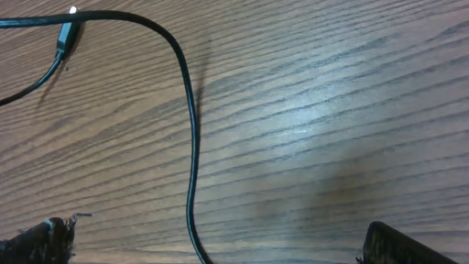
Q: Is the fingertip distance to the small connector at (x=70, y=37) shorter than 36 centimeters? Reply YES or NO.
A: YES
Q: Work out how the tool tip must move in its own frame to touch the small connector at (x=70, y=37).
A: 13.6 centimeters left, 3.5 centimeters up and 20.0 centimeters forward
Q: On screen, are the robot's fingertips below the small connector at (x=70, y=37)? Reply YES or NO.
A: YES
